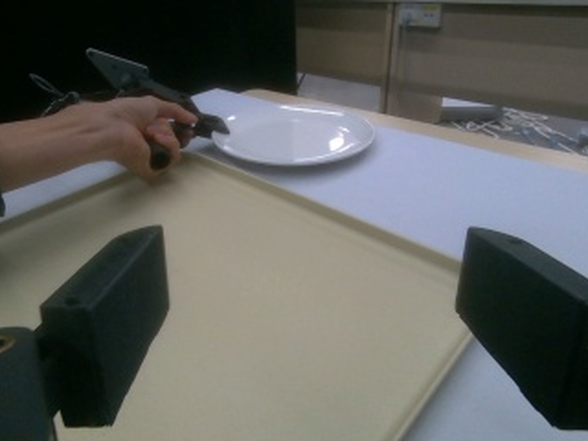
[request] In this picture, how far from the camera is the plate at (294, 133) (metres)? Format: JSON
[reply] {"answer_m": 0.525}
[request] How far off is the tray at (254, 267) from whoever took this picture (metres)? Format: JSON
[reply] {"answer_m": 0.309}
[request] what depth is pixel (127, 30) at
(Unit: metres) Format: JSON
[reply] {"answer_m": 0.766}
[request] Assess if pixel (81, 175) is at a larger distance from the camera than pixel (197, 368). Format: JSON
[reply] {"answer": true}
